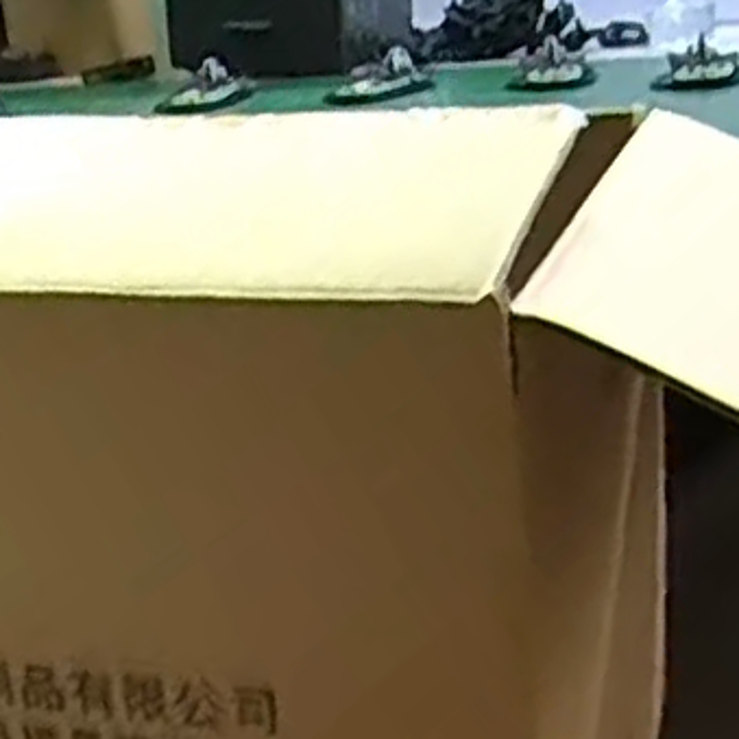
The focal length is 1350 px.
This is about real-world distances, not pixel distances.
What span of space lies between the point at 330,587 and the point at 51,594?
122mm

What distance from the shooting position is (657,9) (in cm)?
130.5

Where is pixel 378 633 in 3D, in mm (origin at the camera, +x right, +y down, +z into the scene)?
(4, 101, 519)

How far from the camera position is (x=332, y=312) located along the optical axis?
18.82 inches

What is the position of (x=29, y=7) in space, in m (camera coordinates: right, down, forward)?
(-0.370, -0.395, 1.489)

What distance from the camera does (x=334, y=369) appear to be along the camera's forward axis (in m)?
0.486

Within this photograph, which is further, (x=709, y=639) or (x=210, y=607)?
(x=709, y=639)

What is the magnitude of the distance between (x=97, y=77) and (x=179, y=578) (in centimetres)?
99.9

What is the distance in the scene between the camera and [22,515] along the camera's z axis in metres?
0.557

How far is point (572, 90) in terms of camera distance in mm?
1113

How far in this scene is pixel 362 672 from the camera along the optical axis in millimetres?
527

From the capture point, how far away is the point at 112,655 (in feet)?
1.838

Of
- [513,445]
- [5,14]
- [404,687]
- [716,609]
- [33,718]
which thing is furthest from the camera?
[5,14]

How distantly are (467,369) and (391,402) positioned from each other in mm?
34

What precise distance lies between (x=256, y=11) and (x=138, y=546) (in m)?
0.889

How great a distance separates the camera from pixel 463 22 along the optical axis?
4.330 ft

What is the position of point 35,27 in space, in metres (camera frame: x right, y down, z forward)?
(-0.365, -0.376, 1.498)

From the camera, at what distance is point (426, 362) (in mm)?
468

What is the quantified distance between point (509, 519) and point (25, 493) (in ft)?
0.658

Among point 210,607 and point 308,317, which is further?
point 210,607

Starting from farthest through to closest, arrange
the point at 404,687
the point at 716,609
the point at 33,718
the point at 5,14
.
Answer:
the point at 5,14 > the point at 716,609 > the point at 33,718 > the point at 404,687

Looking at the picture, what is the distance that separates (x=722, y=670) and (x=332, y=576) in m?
0.878

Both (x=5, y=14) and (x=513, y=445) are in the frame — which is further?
(x=5, y=14)
